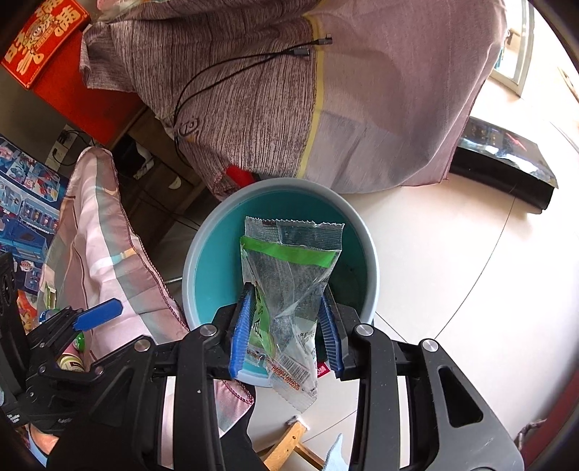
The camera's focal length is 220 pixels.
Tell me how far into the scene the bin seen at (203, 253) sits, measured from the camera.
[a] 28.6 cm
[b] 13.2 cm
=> a
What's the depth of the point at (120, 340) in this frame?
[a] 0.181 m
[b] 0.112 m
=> a
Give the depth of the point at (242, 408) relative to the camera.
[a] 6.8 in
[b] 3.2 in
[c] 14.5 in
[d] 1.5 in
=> a
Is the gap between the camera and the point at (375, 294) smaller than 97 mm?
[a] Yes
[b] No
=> b
